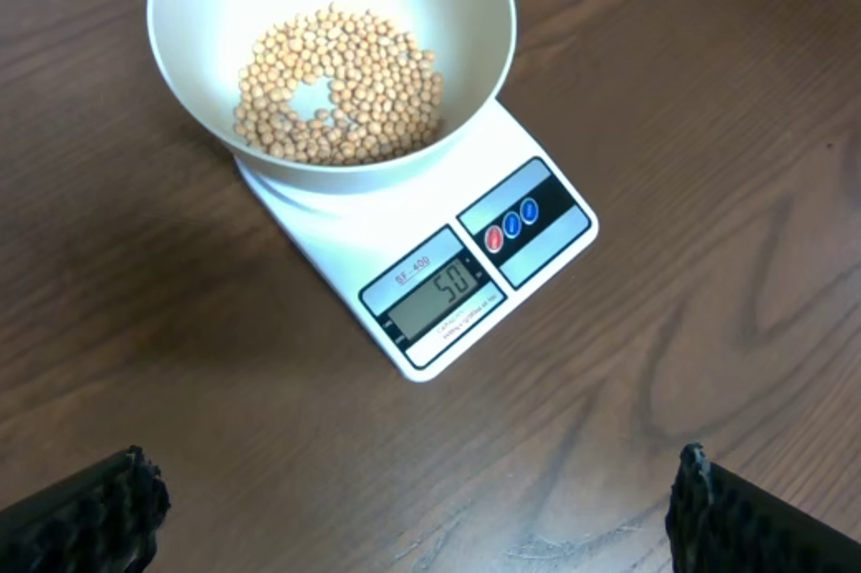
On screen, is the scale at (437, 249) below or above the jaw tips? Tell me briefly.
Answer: In the frame, the scale at (437, 249) is above the jaw tips.
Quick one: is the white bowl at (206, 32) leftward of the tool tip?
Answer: yes
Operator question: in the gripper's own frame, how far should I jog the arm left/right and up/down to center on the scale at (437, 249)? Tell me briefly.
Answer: Shift 1 centimeter right and 4 centimeters down.
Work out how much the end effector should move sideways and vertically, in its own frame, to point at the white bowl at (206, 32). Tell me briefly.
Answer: Shift 11 centimeters left and 7 centimeters up.
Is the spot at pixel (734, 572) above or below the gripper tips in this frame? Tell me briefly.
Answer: In the frame, the spot at pixel (734, 572) is below the gripper tips.
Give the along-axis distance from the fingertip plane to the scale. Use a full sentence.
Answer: Along where the gripper points, the separation between its tips and the scale is 22 centimeters.
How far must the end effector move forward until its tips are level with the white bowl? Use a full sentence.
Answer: Projected onto the approach axis, the distance from the fingertips to the white bowl comes to 23 centimeters.
